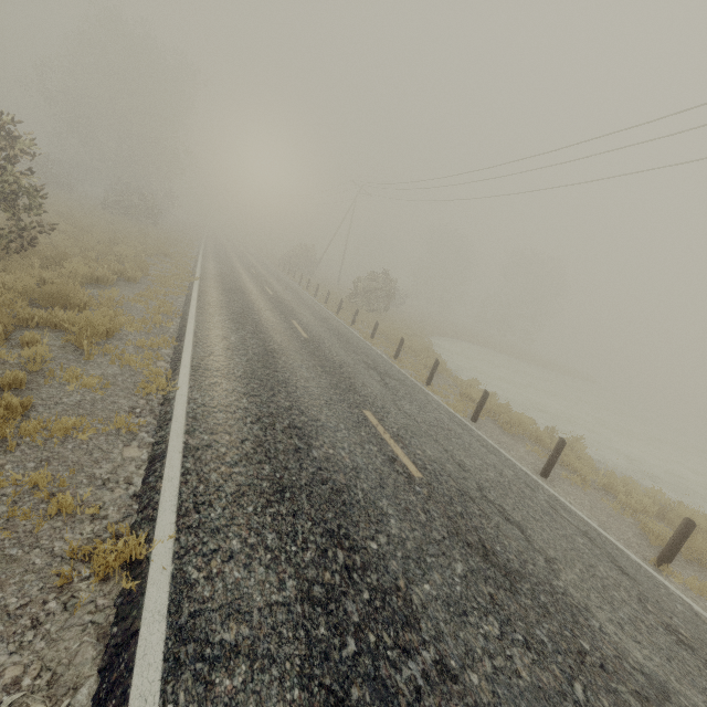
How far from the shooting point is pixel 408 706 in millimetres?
2586

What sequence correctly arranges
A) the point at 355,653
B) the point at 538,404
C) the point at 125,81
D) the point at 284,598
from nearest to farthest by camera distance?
the point at 355,653 → the point at 284,598 → the point at 538,404 → the point at 125,81

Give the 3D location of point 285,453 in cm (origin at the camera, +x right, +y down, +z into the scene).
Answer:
(-99, 145, 514)

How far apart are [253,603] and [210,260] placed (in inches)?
955

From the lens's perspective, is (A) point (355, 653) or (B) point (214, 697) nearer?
(B) point (214, 697)

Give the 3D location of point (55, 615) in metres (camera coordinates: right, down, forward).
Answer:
(-2.17, 1.91, 2.58)

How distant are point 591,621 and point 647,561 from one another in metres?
3.50

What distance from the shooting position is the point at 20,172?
9.82 metres

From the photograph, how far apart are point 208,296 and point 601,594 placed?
13.4 meters

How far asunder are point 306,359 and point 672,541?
27.3 feet

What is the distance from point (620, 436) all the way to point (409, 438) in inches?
702

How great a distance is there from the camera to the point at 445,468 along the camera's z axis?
6387mm

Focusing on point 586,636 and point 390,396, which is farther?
point 390,396

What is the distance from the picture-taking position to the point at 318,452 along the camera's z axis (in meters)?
5.45

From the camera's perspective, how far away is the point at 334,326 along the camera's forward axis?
16359mm

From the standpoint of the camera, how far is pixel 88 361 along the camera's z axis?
6.14m

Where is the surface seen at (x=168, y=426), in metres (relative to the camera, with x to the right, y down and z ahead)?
(-2.59, 1.03, 4.95)

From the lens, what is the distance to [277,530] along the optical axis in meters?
3.75

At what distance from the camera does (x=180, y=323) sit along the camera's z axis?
968cm

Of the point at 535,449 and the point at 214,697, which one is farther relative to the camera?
the point at 535,449

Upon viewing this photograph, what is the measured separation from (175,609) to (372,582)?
1.77 m

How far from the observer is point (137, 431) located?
15.7ft

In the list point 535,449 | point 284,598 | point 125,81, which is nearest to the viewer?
point 284,598
